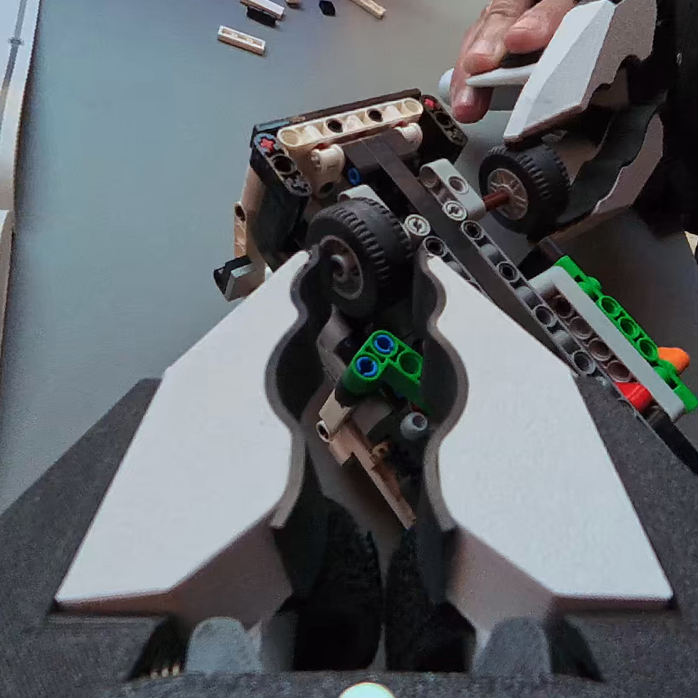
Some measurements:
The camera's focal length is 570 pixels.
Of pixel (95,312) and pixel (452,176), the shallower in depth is pixel (452,176).
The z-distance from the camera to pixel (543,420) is 9cm.
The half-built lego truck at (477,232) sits 16cm from the camera.
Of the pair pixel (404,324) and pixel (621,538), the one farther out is pixel (404,324).
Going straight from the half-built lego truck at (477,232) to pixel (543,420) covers 9cm.
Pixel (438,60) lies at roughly 35cm from the camera.
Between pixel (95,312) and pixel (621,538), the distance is 19cm.
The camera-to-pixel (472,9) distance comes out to 40cm.
